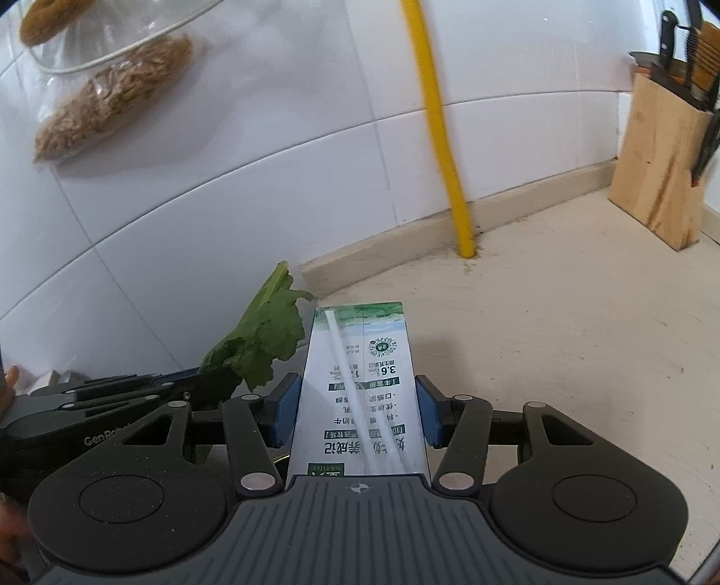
**i need the depth for the surface at (615, 341)
(in mm)**
244

**How far does the surface at (318, 177) sit from the surface at (596, 279), in mm?**
320

**Compute the depth of the surface at (321, 362) in camera coordinates. (in mm)**
153

**What distance separates the surface at (318, 177) from the camera, in mm?**
327

**I want to know how far the surface at (109, 287) is from the surface at (568, 148). (in mm)**
645

**I'd like the distance from the camera to the surface at (606, 276). (in mm)**
302

**Which of the surface at (568, 148) and the surface at (109, 287) is at the greater distance from the camera?**
surface at (568, 148)

**camera to the surface at (596, 279) distance pls
(in mm)**
303

